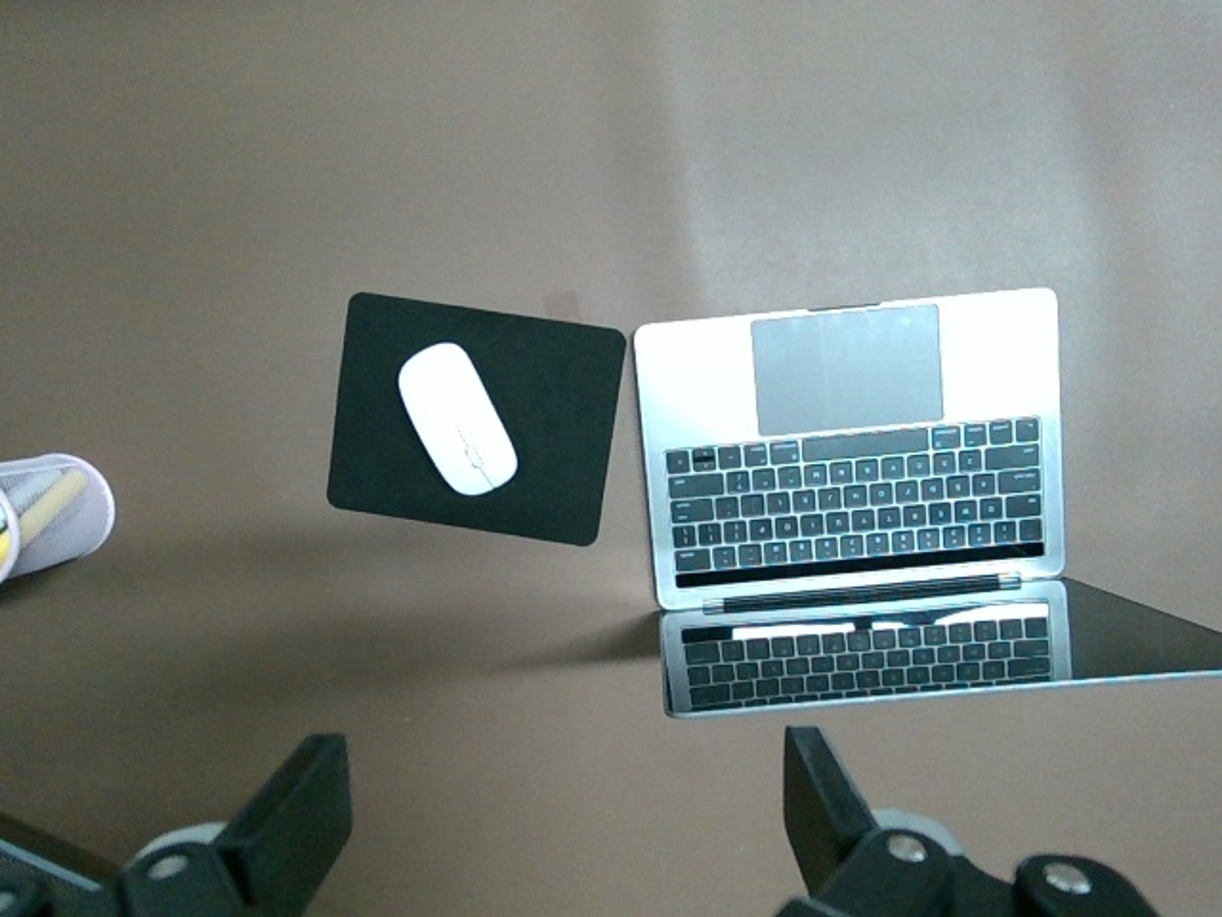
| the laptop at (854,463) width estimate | 30.1 centimetres |
